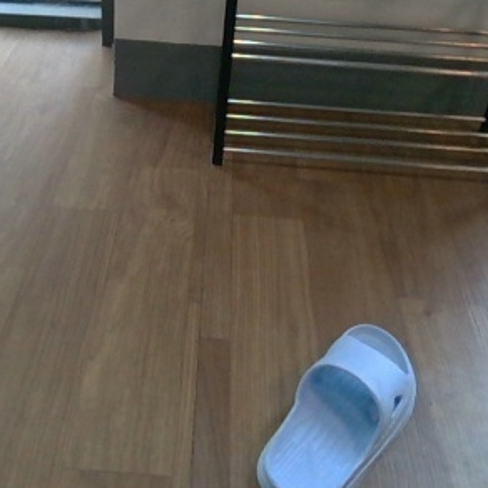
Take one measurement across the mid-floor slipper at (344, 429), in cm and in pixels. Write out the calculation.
Real size: about 9.2 cm
Edges: (298, 393), (378, 456)
Size in the image = sqrt((378 - 298)^2 + (456 - 393)^2) = 102 px
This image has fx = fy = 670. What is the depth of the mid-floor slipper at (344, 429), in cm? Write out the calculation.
Distance = focal length * real size / size in the image = 670 * 9.2 / 102 = 60.4 cm
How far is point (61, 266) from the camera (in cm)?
87.5
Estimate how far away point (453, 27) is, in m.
1.161
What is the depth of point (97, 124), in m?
1.203
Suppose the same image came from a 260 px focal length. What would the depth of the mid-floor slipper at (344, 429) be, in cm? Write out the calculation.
Distance = focal length * real size / size in the image = 260 * 9.2 / 102 = 23.5 cm
